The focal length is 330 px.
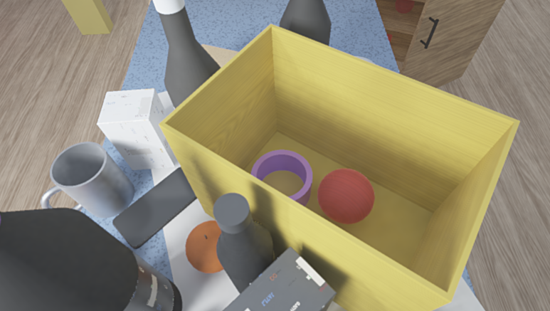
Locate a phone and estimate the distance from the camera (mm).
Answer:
[155,209], 515 mm

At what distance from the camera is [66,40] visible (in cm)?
178.0

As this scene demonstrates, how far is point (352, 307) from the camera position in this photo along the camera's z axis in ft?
1.311

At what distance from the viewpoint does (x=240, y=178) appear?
308 millimetres

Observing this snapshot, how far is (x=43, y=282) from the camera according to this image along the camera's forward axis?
0.217 m

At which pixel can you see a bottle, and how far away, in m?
(241,241), 0.290 m

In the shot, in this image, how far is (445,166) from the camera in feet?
1.357

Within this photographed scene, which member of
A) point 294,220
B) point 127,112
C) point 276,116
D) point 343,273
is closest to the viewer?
point 294,220

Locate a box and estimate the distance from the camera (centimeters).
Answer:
(136, 128), 47.7 centimeters

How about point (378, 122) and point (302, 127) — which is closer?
point (378, 122)

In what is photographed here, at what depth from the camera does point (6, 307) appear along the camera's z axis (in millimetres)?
214

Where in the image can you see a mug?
(96,191)

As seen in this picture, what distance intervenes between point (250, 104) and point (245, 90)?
33mm

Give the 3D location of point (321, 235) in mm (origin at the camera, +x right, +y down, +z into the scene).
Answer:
(41, 71, 288)

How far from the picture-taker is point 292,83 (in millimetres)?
477

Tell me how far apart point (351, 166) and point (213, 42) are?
448 mm

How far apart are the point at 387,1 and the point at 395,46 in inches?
8.52

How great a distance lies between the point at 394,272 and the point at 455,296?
0.255 metres

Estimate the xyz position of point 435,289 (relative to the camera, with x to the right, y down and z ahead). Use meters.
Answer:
(0.117, 0.098, 0.236)

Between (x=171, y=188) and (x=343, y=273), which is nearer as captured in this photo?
(x=343, y=273)

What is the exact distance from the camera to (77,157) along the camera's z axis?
1.618ft
